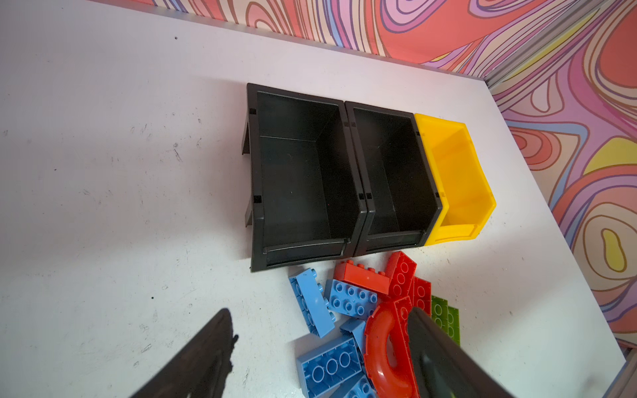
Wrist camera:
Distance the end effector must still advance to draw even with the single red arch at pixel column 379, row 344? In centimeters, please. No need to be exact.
8 cm
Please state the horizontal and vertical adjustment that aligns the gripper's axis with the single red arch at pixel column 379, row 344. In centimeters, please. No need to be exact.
Right by 6 cm / down by 15 cm
